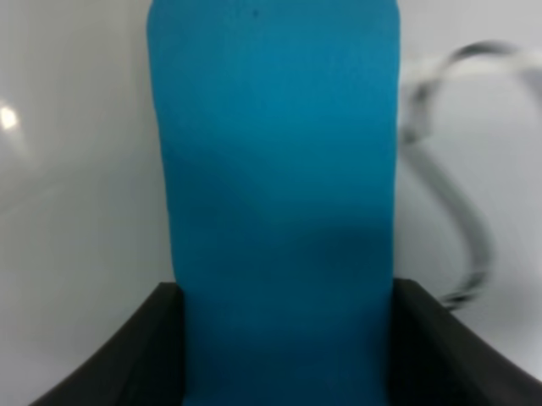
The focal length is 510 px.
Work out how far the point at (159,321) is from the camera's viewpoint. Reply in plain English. The distance from the camera to the point at (159,321) is 103 millimetres.
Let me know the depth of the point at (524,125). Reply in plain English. The range from the camera to the point at (524,125) is 120 millimetres.
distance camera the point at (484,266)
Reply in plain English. The point at (484,266) lies at roughly 126 millimetres from the camera.
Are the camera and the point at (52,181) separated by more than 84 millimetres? yes
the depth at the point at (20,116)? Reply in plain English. The point at (20,116) has a depth from the camera of 135 millimetres.
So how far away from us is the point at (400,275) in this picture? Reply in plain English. The point at (400,275) has a depth from the camera of 132 millimetres.
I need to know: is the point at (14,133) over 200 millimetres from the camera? no
